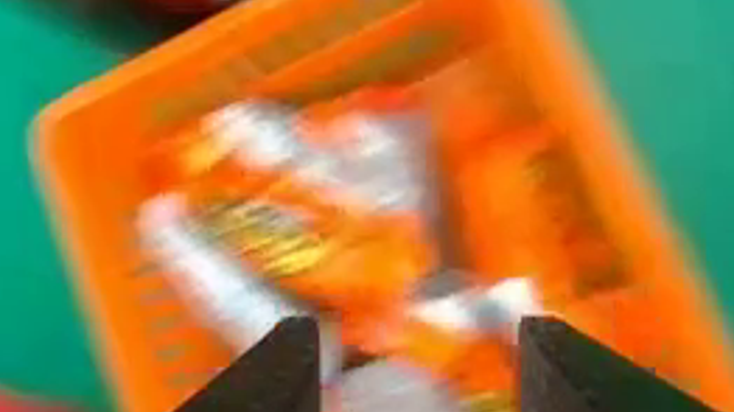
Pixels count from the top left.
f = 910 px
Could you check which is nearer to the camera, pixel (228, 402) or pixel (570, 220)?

pixel (228, 402)

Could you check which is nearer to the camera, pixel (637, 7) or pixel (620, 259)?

pixel (620, 259)

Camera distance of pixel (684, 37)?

~9.3 in

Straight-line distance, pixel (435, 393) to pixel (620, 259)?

~2.0 in

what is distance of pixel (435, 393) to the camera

~8.1 in

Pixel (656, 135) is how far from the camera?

~9.2 in

